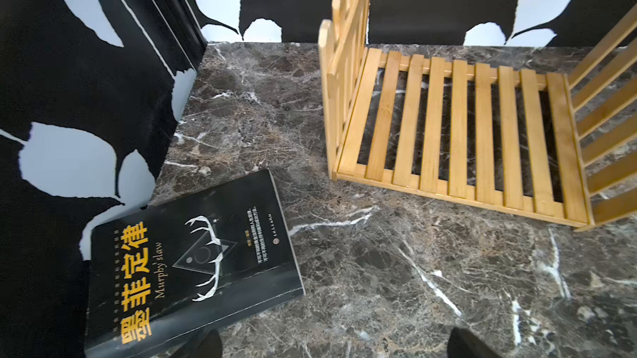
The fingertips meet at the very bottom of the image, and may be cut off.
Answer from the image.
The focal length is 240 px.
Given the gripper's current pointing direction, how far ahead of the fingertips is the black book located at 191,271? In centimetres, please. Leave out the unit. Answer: 13.2
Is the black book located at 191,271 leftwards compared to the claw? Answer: Yes.
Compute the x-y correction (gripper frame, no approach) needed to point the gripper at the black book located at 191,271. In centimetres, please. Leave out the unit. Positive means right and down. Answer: (-15.0, 8.4)
